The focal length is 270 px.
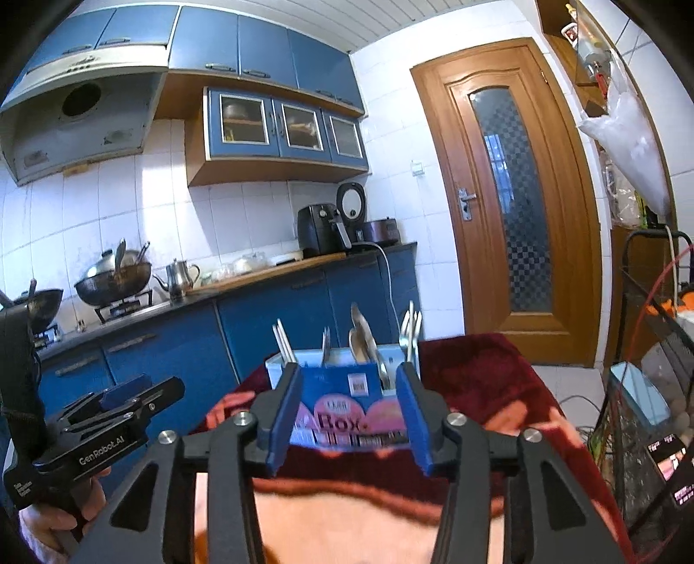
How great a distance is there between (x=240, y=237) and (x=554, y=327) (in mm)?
1791

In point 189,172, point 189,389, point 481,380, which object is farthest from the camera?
point 189,172

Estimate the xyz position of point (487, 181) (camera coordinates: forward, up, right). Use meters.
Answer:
(1.186, 0.646, 0.752)

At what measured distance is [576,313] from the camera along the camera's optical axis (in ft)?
3.402

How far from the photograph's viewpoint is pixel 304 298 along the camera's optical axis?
98.7cm

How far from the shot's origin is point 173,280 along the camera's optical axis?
963mm

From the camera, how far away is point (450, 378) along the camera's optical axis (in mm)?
411

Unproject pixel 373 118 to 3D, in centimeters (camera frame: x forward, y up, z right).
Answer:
(149.3, 124.5, 17.6)

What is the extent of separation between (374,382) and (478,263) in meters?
1.320

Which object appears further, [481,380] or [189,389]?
[189,389]

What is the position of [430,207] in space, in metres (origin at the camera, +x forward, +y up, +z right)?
(1.474, 0.562, 0.494)

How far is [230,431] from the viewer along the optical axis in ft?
0.232

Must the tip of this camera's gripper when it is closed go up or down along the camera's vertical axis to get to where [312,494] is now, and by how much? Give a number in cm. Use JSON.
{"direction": "down", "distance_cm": 17.3}

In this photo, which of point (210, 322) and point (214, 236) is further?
point (214, 236)

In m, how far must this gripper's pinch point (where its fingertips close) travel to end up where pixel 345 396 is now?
0.173

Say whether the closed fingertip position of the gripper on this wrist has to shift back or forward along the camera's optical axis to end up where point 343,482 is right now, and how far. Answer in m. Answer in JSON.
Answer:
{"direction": "forward", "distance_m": 0.116}

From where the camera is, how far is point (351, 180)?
174.5 centimetres

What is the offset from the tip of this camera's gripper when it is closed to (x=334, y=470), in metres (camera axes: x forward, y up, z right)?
(0.136, -0.162, -0.016)

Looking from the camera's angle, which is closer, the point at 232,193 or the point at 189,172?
the point at 189,172

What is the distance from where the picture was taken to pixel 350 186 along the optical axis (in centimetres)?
158.0

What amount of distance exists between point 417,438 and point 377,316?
49.69 inches

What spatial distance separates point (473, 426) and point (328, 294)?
3.347 feet

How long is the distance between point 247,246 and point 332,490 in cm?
131.1

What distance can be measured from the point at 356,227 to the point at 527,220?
3.257 feet

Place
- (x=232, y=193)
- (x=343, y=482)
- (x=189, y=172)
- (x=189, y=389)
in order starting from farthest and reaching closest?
(x=232, y=193) > (x=189, y=172) > (x=189, y=389) > (x=343, y=482)

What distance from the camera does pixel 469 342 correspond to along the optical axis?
0.523 meters

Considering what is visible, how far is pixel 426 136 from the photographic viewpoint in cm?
132.6
